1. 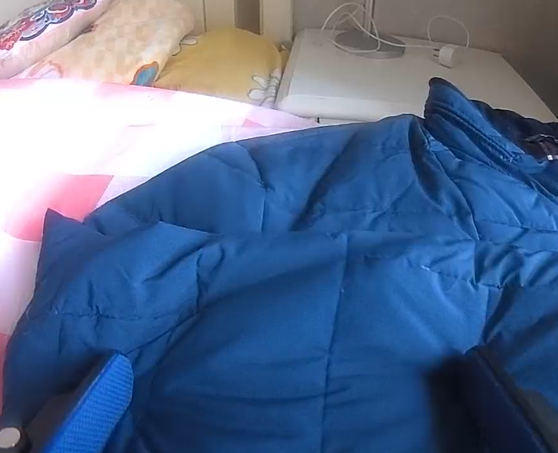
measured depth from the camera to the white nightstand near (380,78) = 64.6 cm.
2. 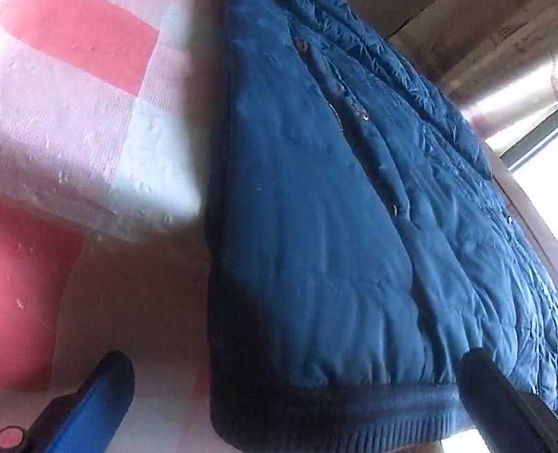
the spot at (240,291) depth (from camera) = 8.8 cm.
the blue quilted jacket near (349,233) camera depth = 11.4 cm.
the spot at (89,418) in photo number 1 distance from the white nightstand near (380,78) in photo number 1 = 68.1 cm.
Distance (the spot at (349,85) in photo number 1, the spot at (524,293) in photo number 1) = 56.9 cm.
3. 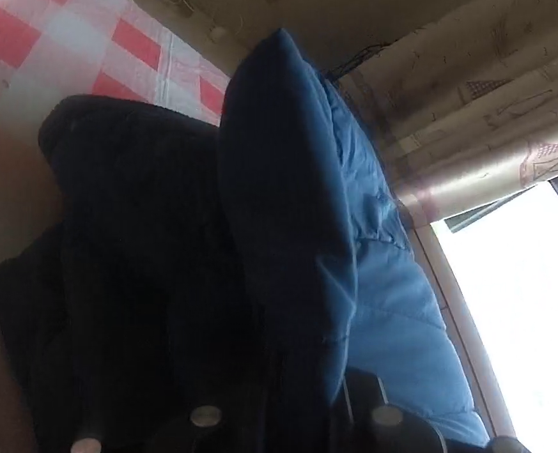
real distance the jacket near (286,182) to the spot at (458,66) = 112.5 cm.
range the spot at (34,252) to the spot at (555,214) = 129.3 cm.
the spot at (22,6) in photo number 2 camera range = 8.6 cm.
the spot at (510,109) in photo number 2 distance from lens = 78.9 cm.
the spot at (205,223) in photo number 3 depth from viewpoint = 12.7 cm.
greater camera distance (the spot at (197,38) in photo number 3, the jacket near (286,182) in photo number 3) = The spot at (197,38) in photo number 3.
